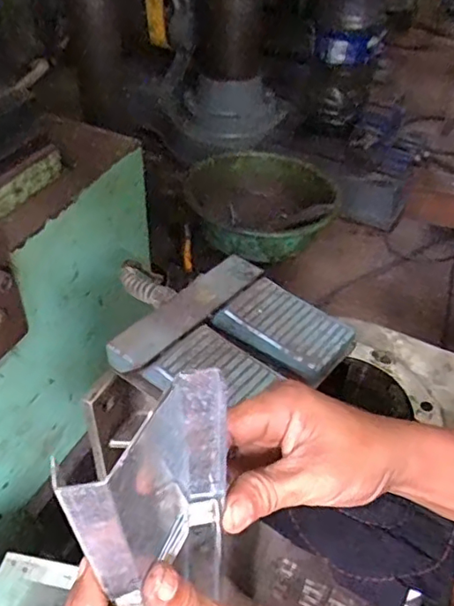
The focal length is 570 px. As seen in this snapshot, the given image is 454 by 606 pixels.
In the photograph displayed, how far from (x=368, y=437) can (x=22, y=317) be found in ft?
1.347

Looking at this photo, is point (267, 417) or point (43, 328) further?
point (43, 328)

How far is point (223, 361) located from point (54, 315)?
28.1 cm

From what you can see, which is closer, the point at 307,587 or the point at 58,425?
the point at 307,587

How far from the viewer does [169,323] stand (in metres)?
0.488

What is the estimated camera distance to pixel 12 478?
669mm

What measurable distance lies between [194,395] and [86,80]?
560 mm

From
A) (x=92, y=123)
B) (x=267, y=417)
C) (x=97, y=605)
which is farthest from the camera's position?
(x=92, y=123)

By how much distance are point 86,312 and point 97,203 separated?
5.43 inches

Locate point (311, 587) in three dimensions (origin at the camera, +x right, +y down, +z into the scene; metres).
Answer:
(0.065, 0.220, 0.428)

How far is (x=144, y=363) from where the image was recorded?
46.2 centimetres

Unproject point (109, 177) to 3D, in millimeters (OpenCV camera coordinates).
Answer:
(-140, -148, 695)

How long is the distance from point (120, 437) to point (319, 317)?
0.217 meters

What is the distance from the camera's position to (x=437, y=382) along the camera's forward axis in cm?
50.2

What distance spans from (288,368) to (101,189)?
0.340 m

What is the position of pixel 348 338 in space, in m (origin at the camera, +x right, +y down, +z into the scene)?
(0.106, 0.032, 0.497)

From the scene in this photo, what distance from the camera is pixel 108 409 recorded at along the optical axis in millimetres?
501

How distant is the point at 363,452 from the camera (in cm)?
31.6

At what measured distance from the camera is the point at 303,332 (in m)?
0.500

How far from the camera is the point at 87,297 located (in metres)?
0.721

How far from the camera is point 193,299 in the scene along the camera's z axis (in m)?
0.507

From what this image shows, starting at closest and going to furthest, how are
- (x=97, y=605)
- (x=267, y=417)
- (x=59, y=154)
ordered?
(x=97, y=605) < (x=267, y=417) < (x=59, y=154)

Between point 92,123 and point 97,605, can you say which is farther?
point 92,123
